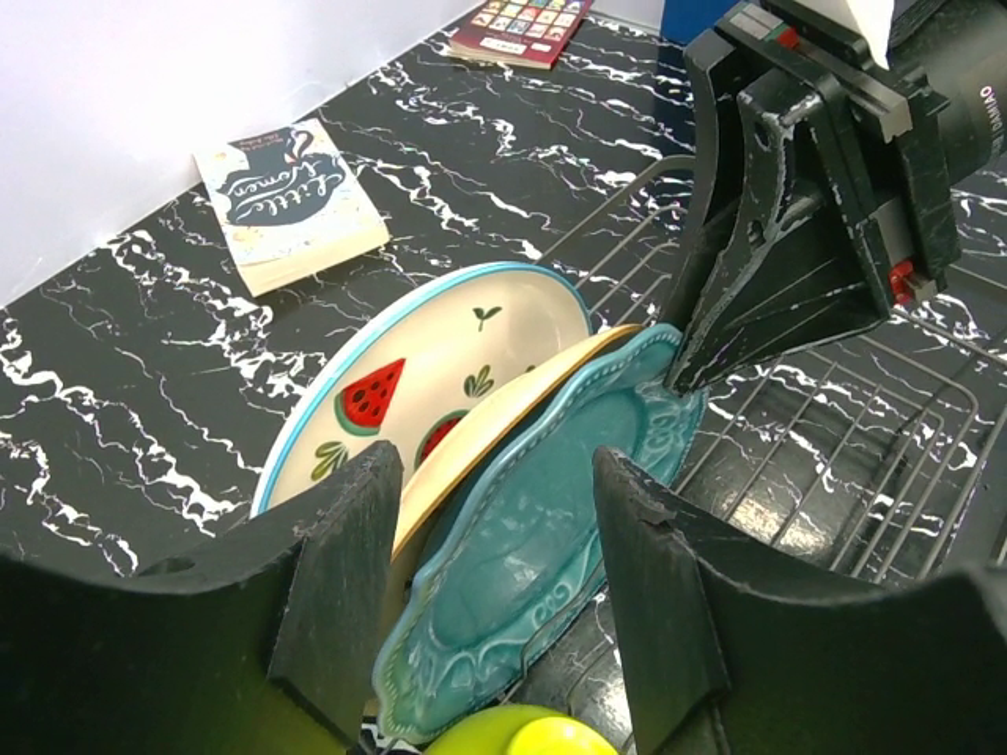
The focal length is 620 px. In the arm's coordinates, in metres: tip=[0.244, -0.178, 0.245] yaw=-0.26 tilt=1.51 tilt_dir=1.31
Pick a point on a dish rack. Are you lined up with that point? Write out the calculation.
Dish rack: at (844, 452)
Going straight down, the gripper lands at: (535, 668)
Error right in the image ≈ 0.204 m
Error up in the image ≈ 0.131 m
Image right, in the arm's axes = (cos(yaw), sin(yaw)) = (cos(-0.26), sin(-0.26)) = (0.966, -0.257)
Image up, in the arm's axes = (-sin(yaw), cos(yaw)) = (0.257, 0.966)
Move = error right × image right + error up × image up = 0.204 × (0.966, -0.257) + 0.131 × (0.257, 0.966) = (0.231, 0.074) m
New position = tip + move = (0.244, -0.178) + (0.231, 0.074) = (0.475, -0.104) m
Distance to move = √(0.231² + 0.074²) = 0.243 m
Lined up (within 0.02 m)? 0.243 ≥ 0.02, so no
